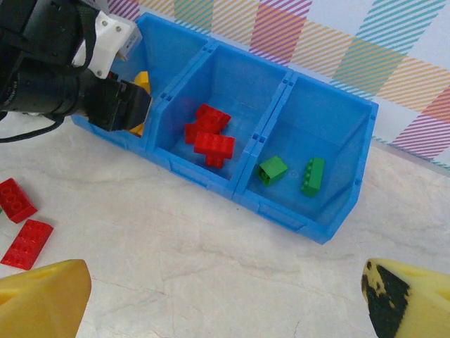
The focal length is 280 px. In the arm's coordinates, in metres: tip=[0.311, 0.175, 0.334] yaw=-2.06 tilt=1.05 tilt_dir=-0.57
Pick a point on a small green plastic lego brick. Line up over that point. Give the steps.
Small green plastic lego brick: at (272, 169)
Where the gripper would land: (192, 332)
Error right in the image ~ 0.119 m
Error up in the image ~ 0.234 m
Image right, in the arm's axes = (cos(yaw), sin(yaw)) = (cos(-2.06), sin(-2.06)) = (-0.470, -0.883)
Image up, in the arm's axes = (-sin(yaw), cos(yaw)) = (0.883, -0.470)
Move = error right * image right + error up * image up = 0.119 * (-0.470, -0.883) + 0.234 * (0.883, -0.470) = (0.151, -0.215) m
Goal = tip + move = (0.311, 0.175) + (0.151, -0.215) = (0.462, -0.040) m
Distance to move = sqrt(0.151**2 + (-0.215)**2) = 0.263 m
Lined up to begin with (within 0.02 m)? 0.263 >= 0.02, so no
